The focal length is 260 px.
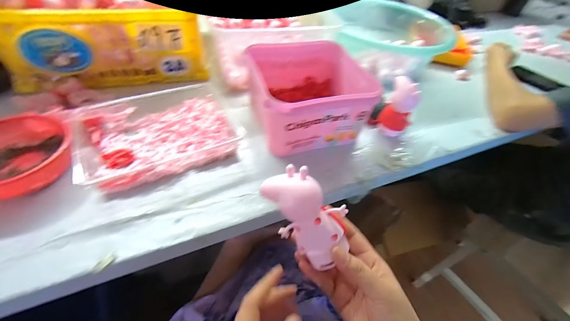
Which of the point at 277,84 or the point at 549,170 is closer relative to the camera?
the point at 277,84

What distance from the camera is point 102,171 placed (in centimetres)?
37.0

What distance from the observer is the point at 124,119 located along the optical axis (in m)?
0.456

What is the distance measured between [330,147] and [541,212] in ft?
2.080

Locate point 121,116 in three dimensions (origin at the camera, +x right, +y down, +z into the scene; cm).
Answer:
(-28.6, -7.8, 45.0)

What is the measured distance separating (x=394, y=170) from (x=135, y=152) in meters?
0.424

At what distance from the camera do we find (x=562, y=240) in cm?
66.8

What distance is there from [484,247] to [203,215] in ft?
2.708

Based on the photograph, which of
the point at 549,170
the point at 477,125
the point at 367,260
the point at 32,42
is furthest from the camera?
the point at 549,170

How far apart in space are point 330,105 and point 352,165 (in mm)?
114

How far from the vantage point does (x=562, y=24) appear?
122.9 centimetres

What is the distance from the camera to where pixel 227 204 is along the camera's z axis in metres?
0.358

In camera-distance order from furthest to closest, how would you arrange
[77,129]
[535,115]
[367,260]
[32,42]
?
1. [535,115]
2. [32,42]
3. [77,129]
4. [367,260]

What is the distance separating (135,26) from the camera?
0.471m

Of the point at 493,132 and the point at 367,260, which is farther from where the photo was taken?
the point at 493,132

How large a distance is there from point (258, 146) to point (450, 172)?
26.01 inches

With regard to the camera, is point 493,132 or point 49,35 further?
point 493,132

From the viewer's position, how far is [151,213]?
1.123ft

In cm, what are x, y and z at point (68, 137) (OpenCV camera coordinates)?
(-31.0, -3.3, 36.7)

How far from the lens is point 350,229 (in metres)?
0.293

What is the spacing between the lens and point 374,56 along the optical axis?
0.617 meters

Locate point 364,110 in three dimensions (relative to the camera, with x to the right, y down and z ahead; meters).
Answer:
(0.127, -0.080, 0.413)

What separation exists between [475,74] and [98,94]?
93.6 centimetres
